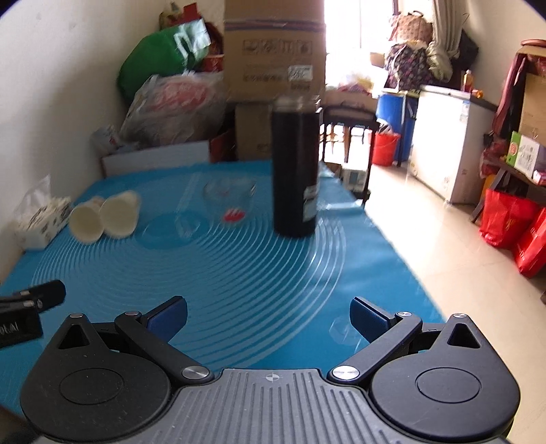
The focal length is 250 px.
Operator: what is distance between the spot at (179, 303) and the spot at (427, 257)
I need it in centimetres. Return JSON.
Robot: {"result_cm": 120.2}
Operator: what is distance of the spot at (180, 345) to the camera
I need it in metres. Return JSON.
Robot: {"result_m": 0.214}
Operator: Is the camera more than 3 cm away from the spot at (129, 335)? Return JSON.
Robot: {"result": true}
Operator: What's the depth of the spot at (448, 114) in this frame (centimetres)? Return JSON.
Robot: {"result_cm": 131.8}
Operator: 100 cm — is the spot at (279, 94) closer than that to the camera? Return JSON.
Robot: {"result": true}
